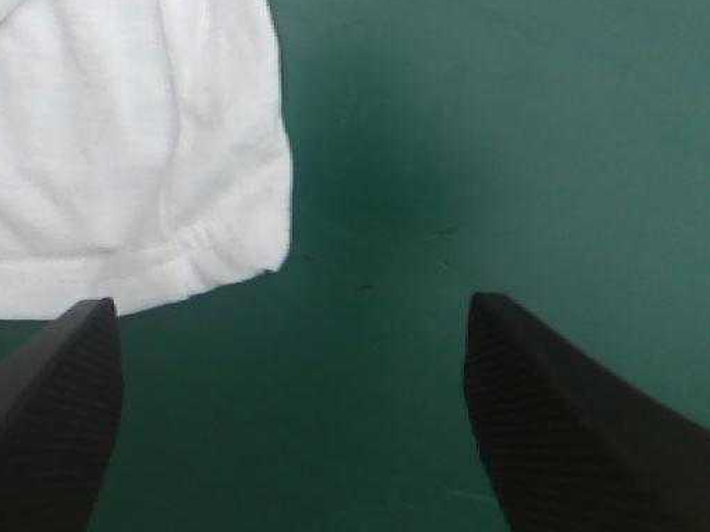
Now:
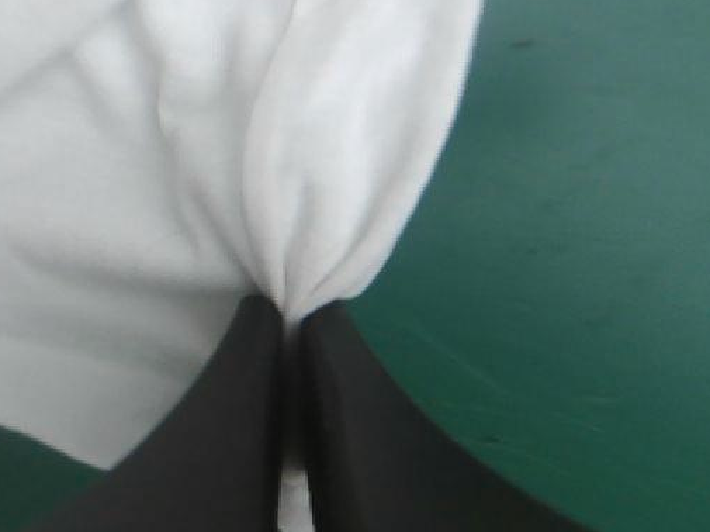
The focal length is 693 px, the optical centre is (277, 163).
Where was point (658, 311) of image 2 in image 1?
[446, 158]
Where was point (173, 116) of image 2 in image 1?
[76, 47]
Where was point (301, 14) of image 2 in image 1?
out of view
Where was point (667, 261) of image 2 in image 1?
[438, 114]
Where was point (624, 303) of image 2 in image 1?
[420, 154]
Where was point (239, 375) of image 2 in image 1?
on the gripper
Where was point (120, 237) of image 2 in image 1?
[49, 142]
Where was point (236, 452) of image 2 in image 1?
on the gripper
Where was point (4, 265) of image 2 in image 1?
out of view
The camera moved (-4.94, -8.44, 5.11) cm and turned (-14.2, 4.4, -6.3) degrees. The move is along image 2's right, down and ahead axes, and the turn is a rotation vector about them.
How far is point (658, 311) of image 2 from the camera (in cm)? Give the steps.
Match in image 1: (446, 158)
Lens distortion: small
With the camera's turn undone = (446, 158) rotated by (14.2, -4.4, 6.3) degrees = (404, 0)
Disparity in y = 0 - 311 = -311 px
Pixels from centre = 0 - 163 = -163 px
Depth = (focal length × move down - pixels from centre × move ahead) / disparity = (693 × (-8.44) - (-163) × 5.11) / (-311) = (-5848.92 - (-832.93)) / (-311) = -5015.99 / (-311) = 16.1 cm
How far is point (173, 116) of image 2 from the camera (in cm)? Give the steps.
Match in image 1: (76, 47)
Lens distortion: small
With the camera's turn undone = (76, 47) rotated by (14.2, -4.4, 6.3) degrees = (23, -175)
Disparity in y = -175 - 116 = -291 px
Pixels from centre = -175 - 163 = -338 px
Depth = (focal length × move down - pixels from centre × move ahead) / disparity = (693 × (-8.44) - (-338) × 5.11) / (-291) = (-5848.92 - (-1727.18)) / (-291) = -4121.74 / (-291) = 14.2 cm
